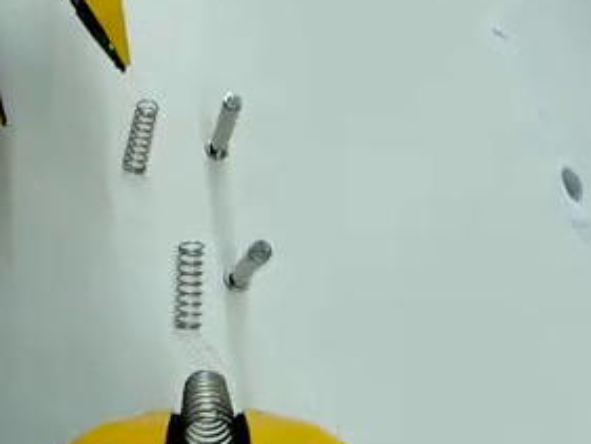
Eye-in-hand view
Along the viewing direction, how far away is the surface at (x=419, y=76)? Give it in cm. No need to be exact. 40
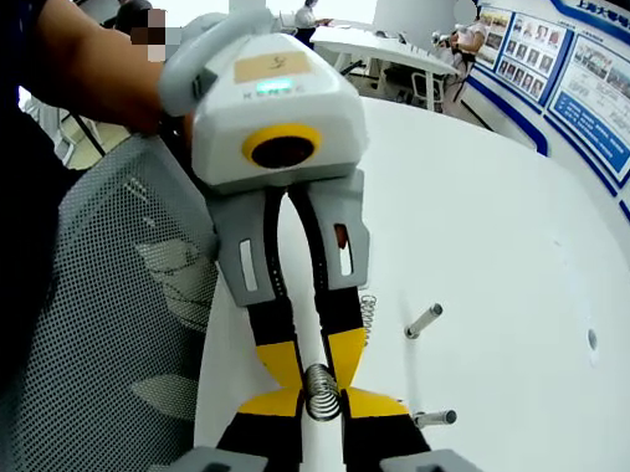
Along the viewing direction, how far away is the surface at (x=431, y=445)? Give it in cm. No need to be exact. 17
